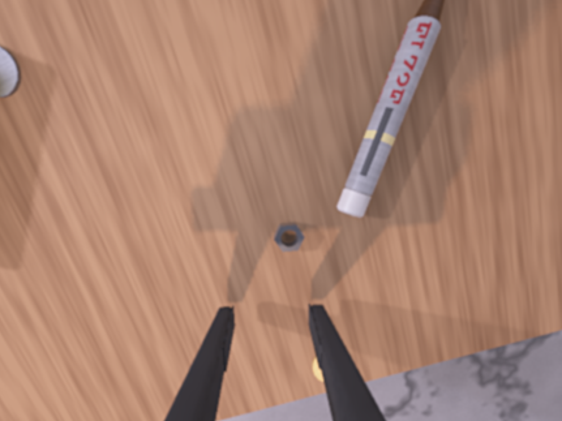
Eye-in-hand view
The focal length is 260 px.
Operator: How far back from the lens is the spot at x=176, y=71 in centimetres? Reply in plain English.
Robot: In this image, the depth of the spot at x=176, y=71 is roughly 11.3 cm.
Operator: Checking: how far is the nut near x=294, y=243 from my camera right now in centimetres? Reply in plain English.
Robot: Seen from the camera, the nut near x=294, y=243 lies at a depth of 12.6 cm.
Operator: If I'm looking through this camera, how far away is the spot at x=367, y=278 in centimetres? Reply in plain English.
Robot: The spot at x=367, y=278 is at a depth of 13.6 cm.
